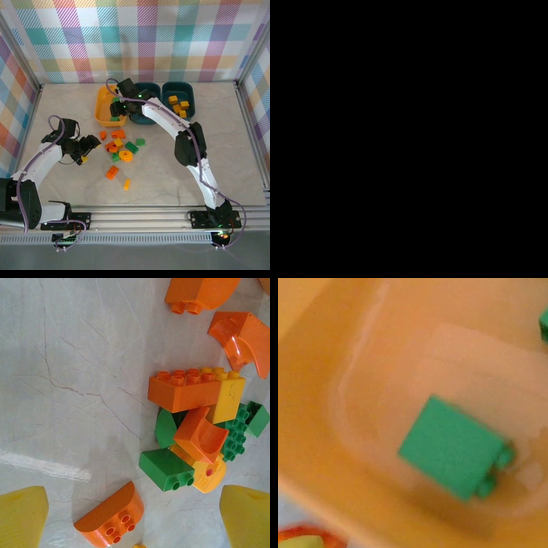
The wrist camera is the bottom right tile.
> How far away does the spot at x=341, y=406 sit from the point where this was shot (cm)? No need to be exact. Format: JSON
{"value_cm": 23}
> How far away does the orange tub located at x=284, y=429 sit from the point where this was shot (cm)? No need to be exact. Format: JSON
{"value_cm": 20}
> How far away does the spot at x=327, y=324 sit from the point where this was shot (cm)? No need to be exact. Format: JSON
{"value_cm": 21}
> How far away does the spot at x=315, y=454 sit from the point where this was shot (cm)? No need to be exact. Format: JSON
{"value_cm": 20}
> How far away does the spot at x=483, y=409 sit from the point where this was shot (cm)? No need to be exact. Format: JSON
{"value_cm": 21}
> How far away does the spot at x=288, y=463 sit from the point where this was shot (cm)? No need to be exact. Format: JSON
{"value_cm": 18}
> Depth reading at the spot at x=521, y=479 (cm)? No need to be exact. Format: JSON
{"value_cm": 20}
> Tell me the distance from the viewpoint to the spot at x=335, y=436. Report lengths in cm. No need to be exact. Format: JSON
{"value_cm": 23}
